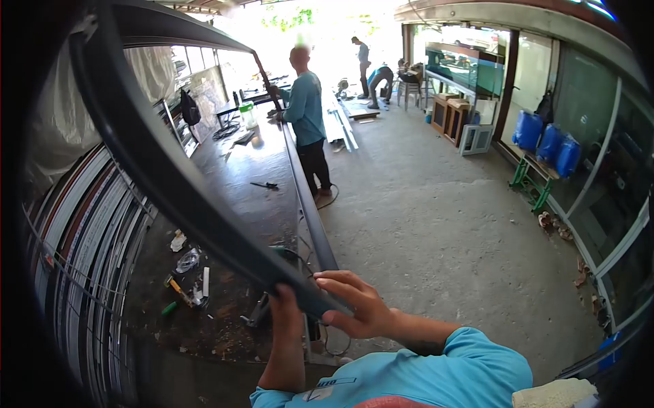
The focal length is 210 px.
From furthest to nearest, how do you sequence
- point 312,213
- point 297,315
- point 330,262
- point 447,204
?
point 447,204, point 312,213, point 330,262, point 297,315

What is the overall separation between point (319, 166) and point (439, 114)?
2191 millimetres

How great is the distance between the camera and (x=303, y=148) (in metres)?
1.672

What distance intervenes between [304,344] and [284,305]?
18.09 inches

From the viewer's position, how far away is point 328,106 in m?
3.999

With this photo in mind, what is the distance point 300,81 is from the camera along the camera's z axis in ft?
4.303

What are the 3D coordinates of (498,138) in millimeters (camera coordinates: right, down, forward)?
(2535, -1043, 2719)

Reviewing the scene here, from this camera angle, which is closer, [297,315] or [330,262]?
[297,315]

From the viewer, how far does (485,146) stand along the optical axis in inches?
96.56

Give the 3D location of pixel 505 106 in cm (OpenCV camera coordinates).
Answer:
(240.2, -141.4, 224.1)

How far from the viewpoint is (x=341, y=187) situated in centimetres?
226.1

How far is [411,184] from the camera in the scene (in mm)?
2214

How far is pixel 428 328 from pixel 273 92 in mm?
1835

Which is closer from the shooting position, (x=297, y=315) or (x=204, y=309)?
(x=297, y=315)

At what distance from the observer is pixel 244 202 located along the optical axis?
3.649 ft

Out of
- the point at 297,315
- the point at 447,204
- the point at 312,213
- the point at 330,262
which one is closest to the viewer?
the point at 297,315

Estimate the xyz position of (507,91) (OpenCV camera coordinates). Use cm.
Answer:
(231.2, -156.9, 204.0)

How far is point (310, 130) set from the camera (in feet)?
5.026

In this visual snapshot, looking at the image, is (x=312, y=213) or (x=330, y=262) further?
(x=312, y=213)

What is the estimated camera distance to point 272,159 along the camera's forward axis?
144.4 centimetres

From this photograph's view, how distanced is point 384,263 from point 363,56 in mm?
4344

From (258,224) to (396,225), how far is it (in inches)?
49.79

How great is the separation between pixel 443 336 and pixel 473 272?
1.466 m
